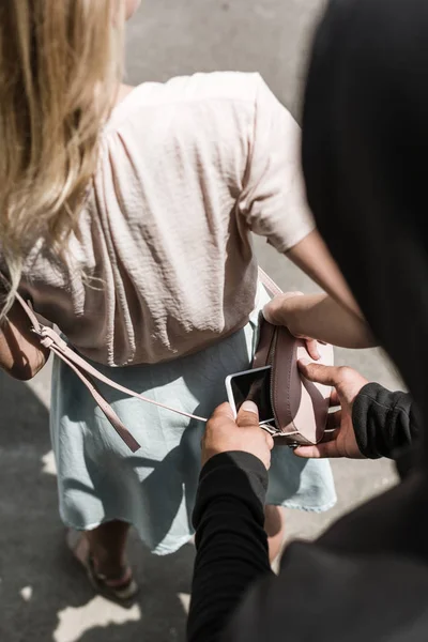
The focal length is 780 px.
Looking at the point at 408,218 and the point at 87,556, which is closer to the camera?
the point at 408,218

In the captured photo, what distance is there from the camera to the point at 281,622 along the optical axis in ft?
1.82

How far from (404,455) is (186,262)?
424 mm

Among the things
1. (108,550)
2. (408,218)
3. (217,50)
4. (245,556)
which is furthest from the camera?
(217,50)

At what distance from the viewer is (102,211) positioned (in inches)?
36.1

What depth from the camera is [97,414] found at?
1291mm

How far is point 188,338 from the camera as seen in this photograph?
1133mm

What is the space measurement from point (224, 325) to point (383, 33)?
69 cm

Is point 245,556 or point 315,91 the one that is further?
point 245,556

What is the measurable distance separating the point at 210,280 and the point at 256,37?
2.51m

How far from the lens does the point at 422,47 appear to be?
1.52 feet

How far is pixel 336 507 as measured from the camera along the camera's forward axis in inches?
82.4

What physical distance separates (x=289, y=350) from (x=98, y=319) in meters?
0.31

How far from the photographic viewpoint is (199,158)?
0.88 meters

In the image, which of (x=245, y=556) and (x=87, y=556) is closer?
(x=245, y=556)

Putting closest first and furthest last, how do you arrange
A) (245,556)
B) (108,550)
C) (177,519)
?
(245,556) → (177,519) → (108,550)

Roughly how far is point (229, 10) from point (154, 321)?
8.88ft

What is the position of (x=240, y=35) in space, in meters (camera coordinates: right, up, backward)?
(0.11, 1.19, -3.28)

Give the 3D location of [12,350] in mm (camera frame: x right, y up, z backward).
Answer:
(-305, -45, -1185)

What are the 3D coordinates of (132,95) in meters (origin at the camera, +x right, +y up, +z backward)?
(-0.09, 0.26, -0.89)

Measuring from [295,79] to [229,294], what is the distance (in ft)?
7.02

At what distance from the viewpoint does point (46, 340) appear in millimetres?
1129

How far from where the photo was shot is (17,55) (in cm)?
82
